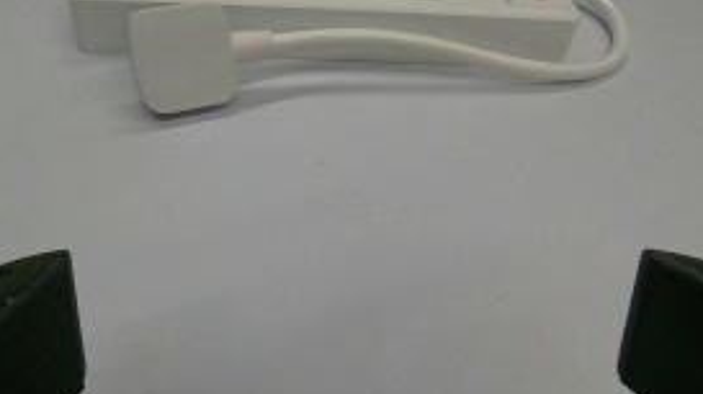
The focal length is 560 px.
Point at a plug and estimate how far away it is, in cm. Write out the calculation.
Location: (178, 34)
Opposite edges: (132, 66), (234, 49)
Apparent size = sqrt((234 - 132)^2 + (66 - 49)^2) = 103 px
Actual size: about 3.7 cm
Depth = focal length * actual size / apparent size = 560 * 3.7 / 103 = 20.1 cm
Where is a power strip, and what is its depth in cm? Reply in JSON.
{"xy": [490, 1], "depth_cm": 23.8}
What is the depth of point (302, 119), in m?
0.219
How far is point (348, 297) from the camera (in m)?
0.173
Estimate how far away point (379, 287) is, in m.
0.176
